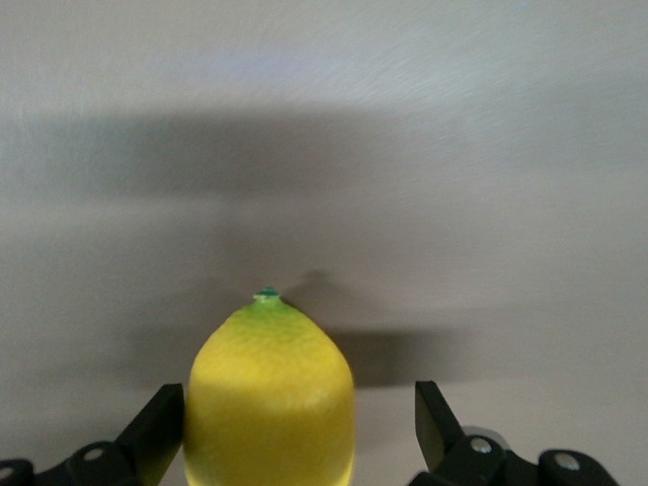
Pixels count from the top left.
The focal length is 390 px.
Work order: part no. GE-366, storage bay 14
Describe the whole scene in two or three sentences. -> A yellow lemon with a greenish tip stands between two black gripper fingers, which reach in from the bottom corners. Behind it is a plain, smooth greyish surface with soft, blurry shadows across it.
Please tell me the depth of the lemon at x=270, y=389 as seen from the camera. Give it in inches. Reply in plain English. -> Seen from the camera, the lemon at x=270, y=389 lies at a depth of 4.6 in.
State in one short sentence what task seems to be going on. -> A gripper seems to be picking up or placing a piece of fruit.
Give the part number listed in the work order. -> GE-366
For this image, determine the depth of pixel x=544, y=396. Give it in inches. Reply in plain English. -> Pixel x=544, y=396 is at a depth of 6.7 in.
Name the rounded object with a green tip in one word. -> Lemon
